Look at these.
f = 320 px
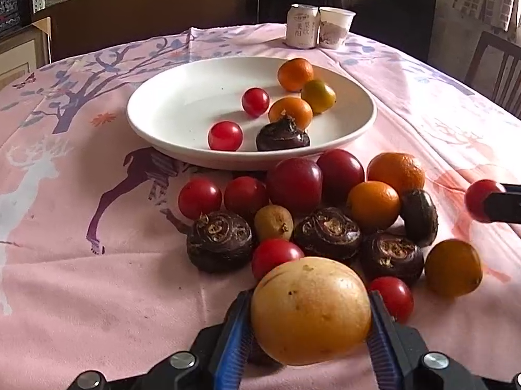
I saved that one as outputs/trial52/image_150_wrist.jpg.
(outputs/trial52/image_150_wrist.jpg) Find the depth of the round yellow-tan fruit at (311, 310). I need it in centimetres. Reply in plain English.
Looks like 9.7 cm.
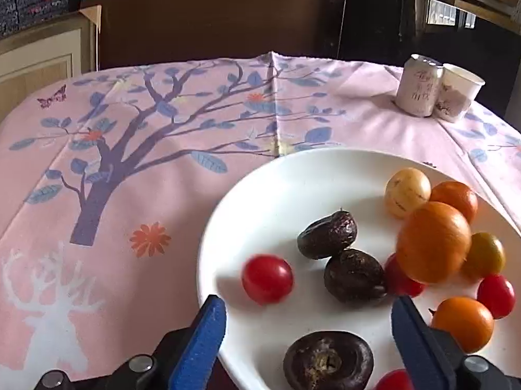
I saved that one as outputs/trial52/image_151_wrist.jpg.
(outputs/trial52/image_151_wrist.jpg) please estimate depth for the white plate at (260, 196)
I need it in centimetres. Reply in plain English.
23.2 cm or so.
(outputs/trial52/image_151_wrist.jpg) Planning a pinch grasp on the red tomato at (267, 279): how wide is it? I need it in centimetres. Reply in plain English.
3.0 cm, roughly.
